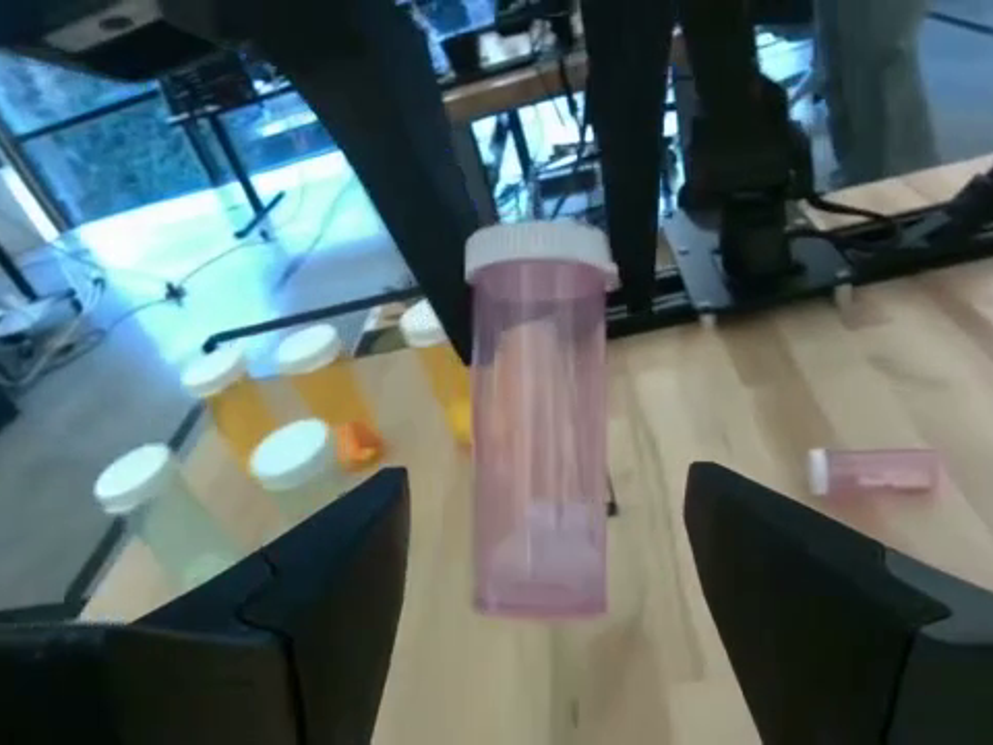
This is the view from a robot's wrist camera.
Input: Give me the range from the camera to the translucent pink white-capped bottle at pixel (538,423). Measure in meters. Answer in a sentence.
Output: The camera is separated from the translucent pink white-capped bottle at pixel (538,423) by 0.101 m.
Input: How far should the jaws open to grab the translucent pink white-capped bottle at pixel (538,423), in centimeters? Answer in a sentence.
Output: The estimated width of the translucent pink white-capped bottle at pixel (538,423) is 2.1 cm.
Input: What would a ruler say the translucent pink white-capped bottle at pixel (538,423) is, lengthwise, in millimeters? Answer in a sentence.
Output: In the real world, the longest dimension of the translucent pink white-capped bottle at pixel (538,423) is about 61 mm.
